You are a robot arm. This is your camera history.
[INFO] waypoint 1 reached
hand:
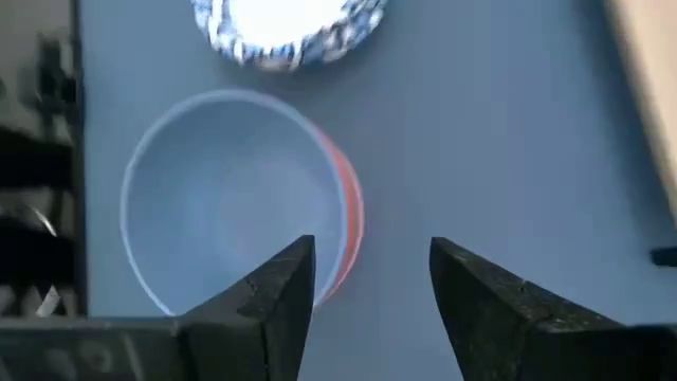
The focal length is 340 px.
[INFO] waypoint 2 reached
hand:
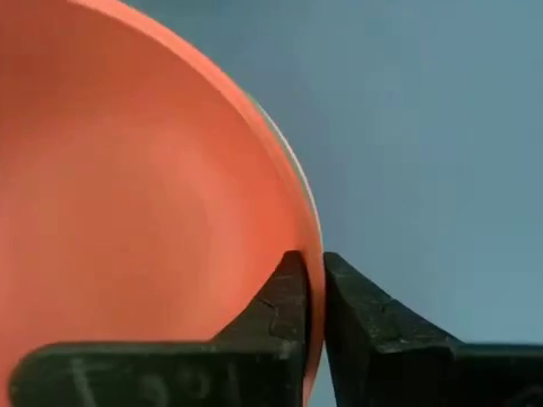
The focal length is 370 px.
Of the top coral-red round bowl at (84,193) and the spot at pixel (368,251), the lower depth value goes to the top coral-red round bowl at (84,193).
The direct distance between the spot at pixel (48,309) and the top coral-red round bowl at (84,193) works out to 1.7 inches.
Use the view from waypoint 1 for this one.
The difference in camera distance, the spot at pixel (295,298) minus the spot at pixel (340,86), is -9.2 inches.
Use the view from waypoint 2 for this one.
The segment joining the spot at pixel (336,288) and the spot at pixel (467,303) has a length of 4.7 inches.
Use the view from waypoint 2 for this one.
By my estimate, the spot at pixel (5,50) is 4.0 inches from the camera.
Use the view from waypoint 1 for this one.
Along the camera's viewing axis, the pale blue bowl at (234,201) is 11.7 inches out.
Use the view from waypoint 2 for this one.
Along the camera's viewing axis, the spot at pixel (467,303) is 6.6 inches out.
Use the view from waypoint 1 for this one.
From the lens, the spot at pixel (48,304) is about 12.8 inches away.
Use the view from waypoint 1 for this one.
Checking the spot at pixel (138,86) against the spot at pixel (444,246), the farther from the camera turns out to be the spot at pixel (138,86).
